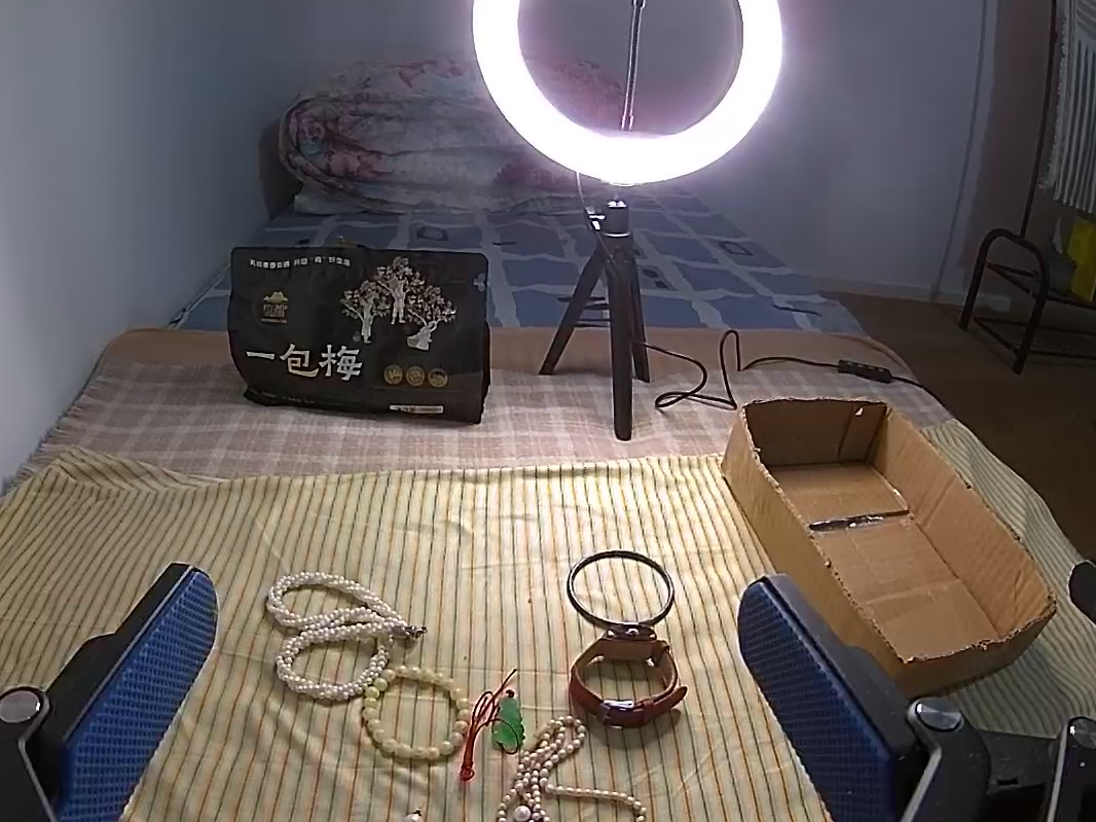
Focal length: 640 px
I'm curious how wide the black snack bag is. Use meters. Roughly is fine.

0.14

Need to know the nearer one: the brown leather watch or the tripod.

brown leather watch

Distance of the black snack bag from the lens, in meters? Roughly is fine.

0.54

